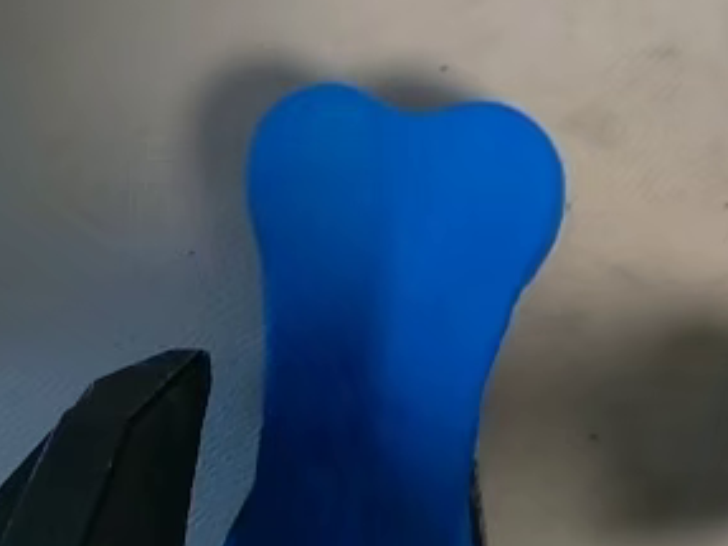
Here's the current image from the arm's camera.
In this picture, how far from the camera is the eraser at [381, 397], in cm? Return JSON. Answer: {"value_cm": 12.7}
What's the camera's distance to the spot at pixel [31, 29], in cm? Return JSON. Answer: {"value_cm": 14.2}
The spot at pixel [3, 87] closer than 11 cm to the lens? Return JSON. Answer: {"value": false}
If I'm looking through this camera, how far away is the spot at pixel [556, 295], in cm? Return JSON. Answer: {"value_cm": 14.3}
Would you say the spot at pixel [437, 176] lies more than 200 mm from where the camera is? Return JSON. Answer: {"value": false}
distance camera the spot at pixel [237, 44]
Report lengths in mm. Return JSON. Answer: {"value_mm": 140}
